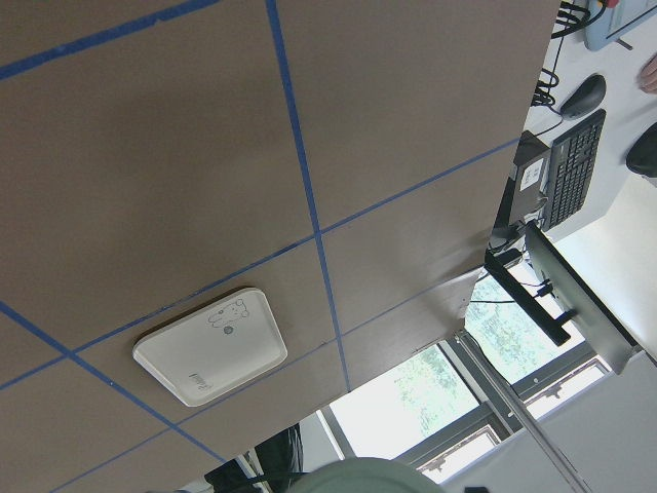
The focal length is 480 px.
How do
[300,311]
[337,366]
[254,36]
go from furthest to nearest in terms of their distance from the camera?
[337,366]
[300,311]
[254,36]

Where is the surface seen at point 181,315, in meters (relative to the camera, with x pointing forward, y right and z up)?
(0.737, -0.228, -0.104)

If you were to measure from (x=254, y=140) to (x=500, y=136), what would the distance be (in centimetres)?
44.8

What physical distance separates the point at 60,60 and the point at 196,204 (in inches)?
8.82

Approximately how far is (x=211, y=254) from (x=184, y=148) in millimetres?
188

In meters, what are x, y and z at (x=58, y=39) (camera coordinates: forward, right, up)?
(0.385, -0.220, 0.170)

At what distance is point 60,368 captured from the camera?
27.22 inches

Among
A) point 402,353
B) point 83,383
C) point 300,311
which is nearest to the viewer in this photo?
point 83,383

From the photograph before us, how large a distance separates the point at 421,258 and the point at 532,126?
1.221 ft

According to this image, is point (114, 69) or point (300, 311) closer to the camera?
point (114, 69)

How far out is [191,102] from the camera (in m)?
0.482

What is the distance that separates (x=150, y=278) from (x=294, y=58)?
1.136 feet

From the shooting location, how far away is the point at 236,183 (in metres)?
0.591

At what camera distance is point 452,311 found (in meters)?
1.310

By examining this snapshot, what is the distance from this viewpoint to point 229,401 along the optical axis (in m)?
1.045

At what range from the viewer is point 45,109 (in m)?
0.421

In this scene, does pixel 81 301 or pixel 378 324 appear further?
pixel 378 324

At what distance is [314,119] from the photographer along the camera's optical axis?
577 millimetres

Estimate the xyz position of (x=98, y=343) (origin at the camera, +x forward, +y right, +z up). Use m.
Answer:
(0.689, -0.334, -0.138)

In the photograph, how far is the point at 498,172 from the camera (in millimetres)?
879

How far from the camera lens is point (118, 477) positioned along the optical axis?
3.485 feet

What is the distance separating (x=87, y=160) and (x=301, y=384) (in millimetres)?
835

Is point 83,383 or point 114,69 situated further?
point 83,383
